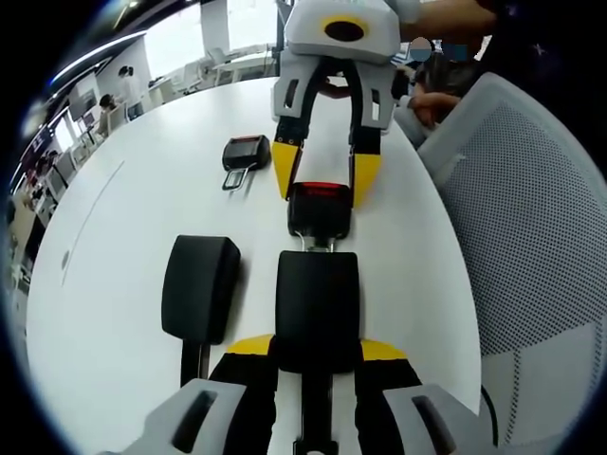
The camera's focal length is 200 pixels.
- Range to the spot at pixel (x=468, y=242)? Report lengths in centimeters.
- 19.7 centimeters
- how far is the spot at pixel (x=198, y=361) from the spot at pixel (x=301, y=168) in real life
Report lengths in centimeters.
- 20.7 centimeters
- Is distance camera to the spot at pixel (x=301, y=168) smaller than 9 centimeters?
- no
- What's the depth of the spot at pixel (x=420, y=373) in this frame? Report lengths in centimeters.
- 11.0 centimeters
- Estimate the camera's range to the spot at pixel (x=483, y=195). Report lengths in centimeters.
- 16.9 centimeters
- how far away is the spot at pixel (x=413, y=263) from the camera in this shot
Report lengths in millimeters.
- 156 millimeters
